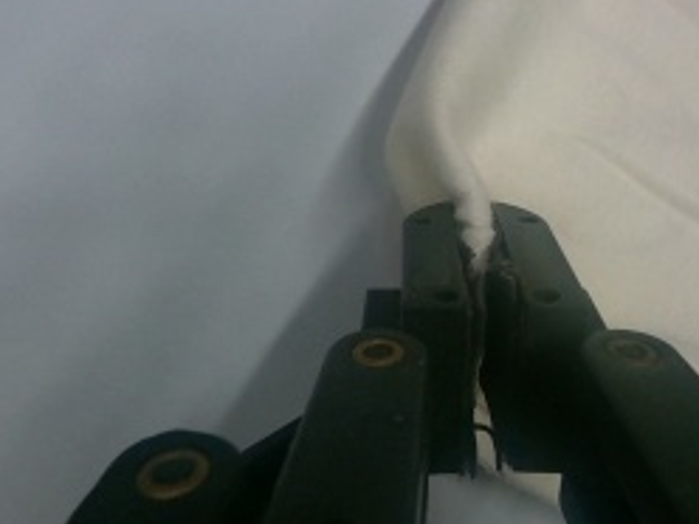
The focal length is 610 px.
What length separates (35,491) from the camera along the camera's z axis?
0.10m

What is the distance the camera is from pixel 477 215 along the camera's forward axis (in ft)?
0.33

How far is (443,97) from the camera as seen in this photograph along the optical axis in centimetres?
10.9

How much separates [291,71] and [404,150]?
0.04 meters

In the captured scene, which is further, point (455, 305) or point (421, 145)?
point (421, 145)

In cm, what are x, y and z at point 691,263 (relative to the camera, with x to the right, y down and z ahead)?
(6.2, 0.0, 10.6)

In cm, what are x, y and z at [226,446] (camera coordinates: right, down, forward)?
(-1.2, 1.9, 6.6)

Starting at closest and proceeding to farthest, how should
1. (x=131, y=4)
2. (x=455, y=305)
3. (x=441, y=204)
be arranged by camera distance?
(x=455, y=305) → (x=441, y=204) → (x=131, y=4)

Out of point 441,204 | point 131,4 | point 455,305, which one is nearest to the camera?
point 455,305

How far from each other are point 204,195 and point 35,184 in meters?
0.03

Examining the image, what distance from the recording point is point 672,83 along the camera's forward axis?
13.2 centimetres

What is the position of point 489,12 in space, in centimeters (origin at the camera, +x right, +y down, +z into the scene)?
(2.8, -5.0, 11.9)

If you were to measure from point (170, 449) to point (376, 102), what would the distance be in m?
0.08

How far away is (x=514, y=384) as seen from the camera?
79mm

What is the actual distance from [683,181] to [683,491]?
0.285 ft

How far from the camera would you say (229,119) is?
0.411ft

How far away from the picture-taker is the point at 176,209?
0.12 metres

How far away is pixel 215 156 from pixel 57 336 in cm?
4.3

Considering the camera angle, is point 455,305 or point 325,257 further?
point 325,257

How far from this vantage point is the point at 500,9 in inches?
4.75

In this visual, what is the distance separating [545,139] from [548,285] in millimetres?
43

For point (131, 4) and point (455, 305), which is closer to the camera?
point (455, 305)

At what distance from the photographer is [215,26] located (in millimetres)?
132
